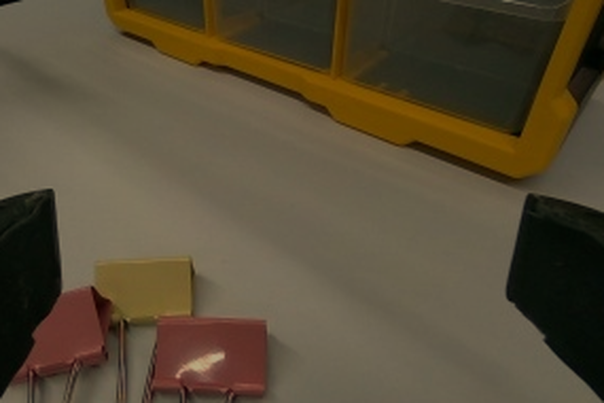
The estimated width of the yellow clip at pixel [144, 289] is 2.6 centimetres.
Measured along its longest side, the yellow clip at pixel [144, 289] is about 3.9 centimetres.
